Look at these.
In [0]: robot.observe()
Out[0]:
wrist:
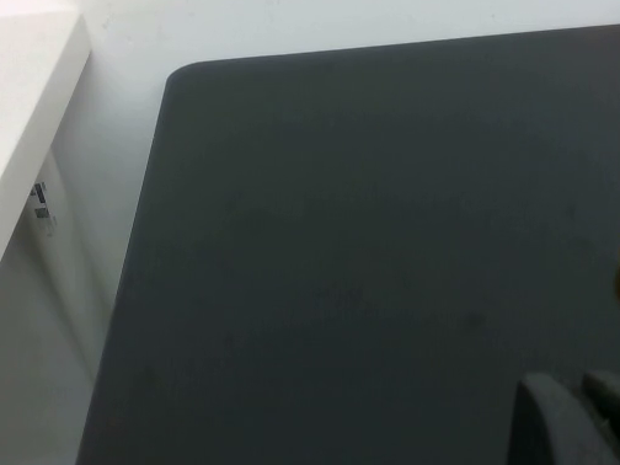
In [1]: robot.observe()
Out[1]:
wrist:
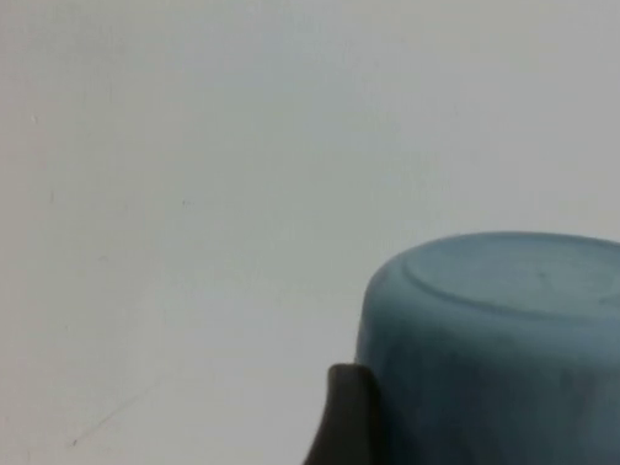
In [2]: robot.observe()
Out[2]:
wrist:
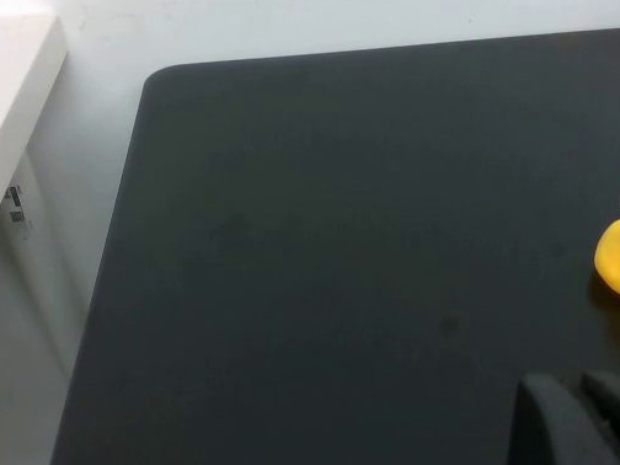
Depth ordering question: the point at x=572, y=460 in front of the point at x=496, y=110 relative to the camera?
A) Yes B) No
A

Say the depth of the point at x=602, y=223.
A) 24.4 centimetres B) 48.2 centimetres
B

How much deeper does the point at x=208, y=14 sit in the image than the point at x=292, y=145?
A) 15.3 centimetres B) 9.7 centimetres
B

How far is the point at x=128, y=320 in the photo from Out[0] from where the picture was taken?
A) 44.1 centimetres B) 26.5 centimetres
A

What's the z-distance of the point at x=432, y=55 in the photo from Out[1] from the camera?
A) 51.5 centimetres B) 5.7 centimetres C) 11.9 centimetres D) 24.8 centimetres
A

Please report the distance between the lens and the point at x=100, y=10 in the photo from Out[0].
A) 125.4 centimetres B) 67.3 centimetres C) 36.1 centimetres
B

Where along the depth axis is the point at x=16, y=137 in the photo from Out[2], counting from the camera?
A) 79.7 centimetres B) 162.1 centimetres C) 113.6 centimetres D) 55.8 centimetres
D

